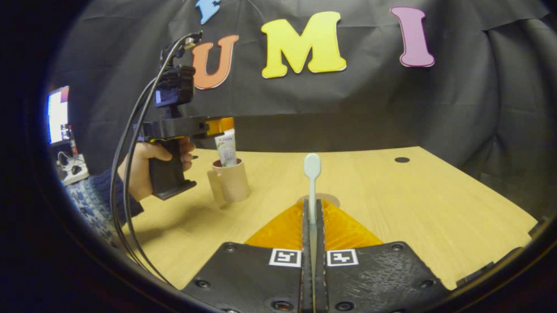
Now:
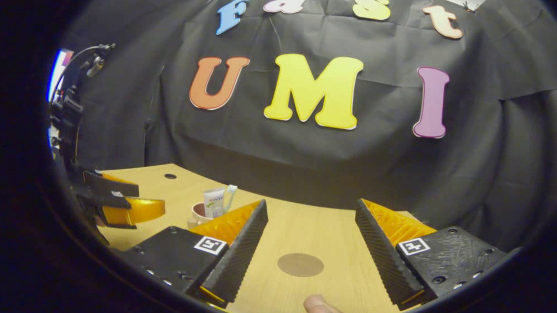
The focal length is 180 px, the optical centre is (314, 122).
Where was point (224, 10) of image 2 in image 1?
[202, 3]
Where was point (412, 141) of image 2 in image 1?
[403, 71]
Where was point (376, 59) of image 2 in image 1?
[351, 8]
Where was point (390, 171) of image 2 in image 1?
[390, 104]
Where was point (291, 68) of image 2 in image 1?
[276, 32]
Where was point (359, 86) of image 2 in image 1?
[340, 33]
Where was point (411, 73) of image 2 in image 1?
[387, 14]
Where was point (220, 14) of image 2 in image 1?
[199, 7]
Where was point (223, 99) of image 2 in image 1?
[223, 75]
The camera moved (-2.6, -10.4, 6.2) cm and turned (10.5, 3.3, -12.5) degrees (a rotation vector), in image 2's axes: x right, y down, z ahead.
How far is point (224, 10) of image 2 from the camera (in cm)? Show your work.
In image 1: (202, 3)
Lens distortion: too large to triangulate
Depth by eye ~ 87.1 cm
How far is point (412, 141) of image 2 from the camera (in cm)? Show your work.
In image 1: (403, 71)
Lens distortion: too large to triangulate
Depth by eye ~ 59.1 cm
